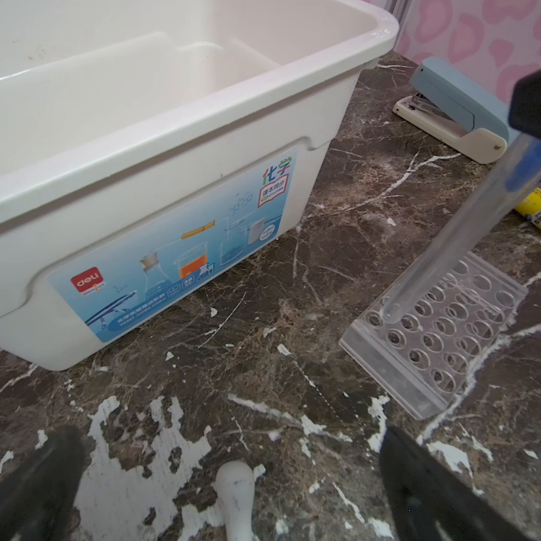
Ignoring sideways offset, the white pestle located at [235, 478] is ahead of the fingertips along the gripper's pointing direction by 0.053 meters.
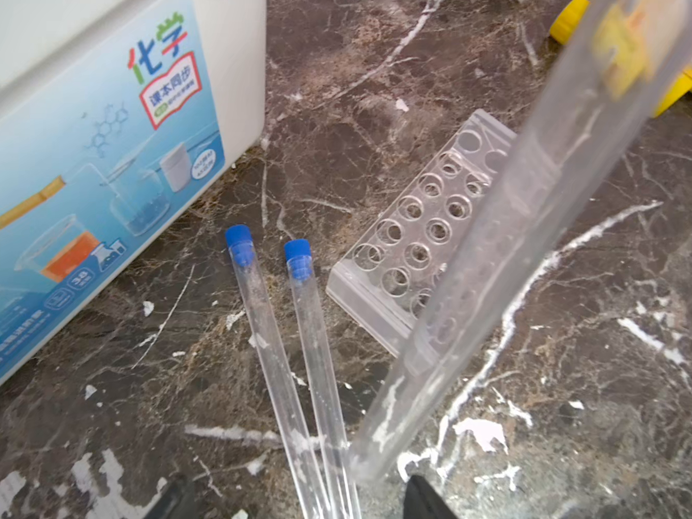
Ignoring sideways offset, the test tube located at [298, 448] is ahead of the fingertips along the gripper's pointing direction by 0.071 meters.
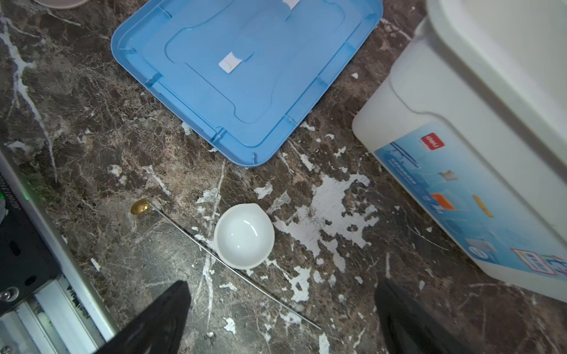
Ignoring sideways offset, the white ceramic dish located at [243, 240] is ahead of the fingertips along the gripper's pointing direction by 0.109 meters.
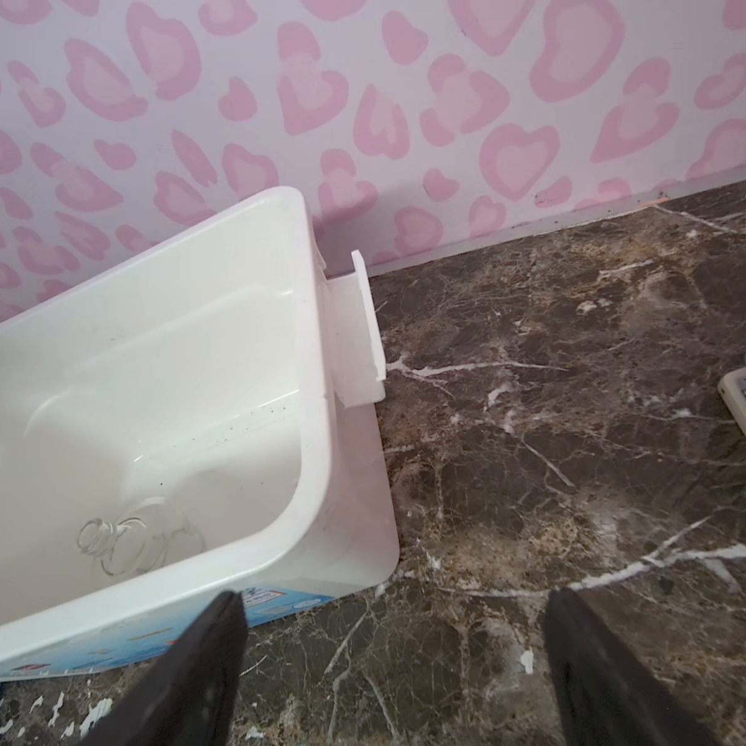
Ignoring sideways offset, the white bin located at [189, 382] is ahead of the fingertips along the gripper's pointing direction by 0.287 meters.
